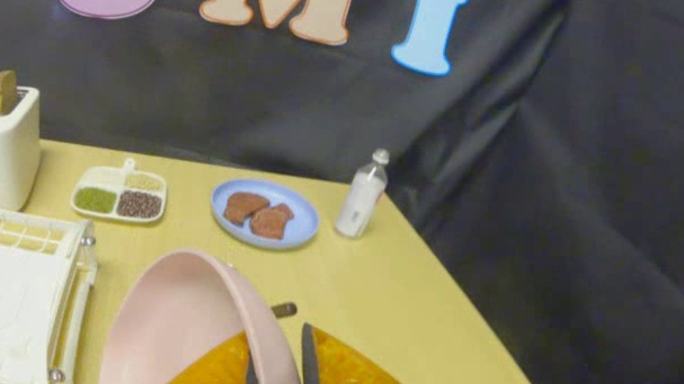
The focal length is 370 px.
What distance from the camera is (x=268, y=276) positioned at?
1.775 feet

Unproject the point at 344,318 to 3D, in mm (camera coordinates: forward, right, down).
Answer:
(511, 8, 210)

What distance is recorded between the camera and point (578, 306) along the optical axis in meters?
0.78

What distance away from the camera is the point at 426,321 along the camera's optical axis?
1.814ft

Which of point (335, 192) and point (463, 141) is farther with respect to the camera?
point (463, 141)

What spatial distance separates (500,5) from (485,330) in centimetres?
96.6

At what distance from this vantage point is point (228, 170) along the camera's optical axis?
31.73 inches

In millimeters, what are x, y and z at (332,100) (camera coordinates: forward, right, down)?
(909, -19, -265)

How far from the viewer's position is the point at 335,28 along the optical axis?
2.665 feet

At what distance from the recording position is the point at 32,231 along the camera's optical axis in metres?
0.40

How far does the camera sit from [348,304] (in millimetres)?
541

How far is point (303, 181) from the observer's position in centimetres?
87.5

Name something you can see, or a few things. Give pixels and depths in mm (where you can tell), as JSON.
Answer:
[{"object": "pale yellow wooden tabletop", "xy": [394, 298], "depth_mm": 585}, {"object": "blue plate", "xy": [266, 213], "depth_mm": 661}, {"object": "wall", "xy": [575, 163], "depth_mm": 874}, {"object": "small clear bottle", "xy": [362, 195]}]

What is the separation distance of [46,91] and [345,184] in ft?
2.66

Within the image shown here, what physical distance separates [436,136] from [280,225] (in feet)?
1.90

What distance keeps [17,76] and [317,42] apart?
0.77 m

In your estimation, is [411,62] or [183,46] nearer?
[183,46]

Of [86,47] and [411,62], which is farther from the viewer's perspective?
[411,62]
